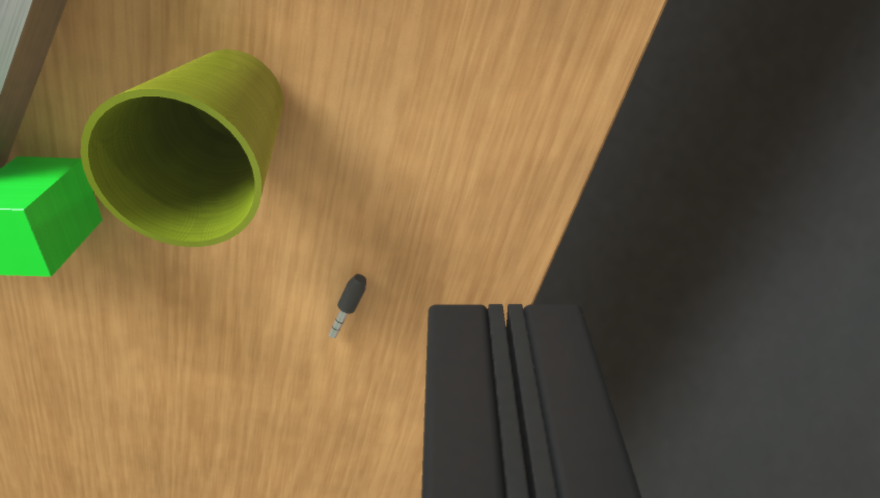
What forward distance along the tool axis separates the fingertips from the cup located at [186, 149]?
around 217 mm
Right or left: which way to slide the gripper toward the cup located at [186, 149]?
left
left/right distance from the fingertips to the block located at [44, 214]
left: 227 mm
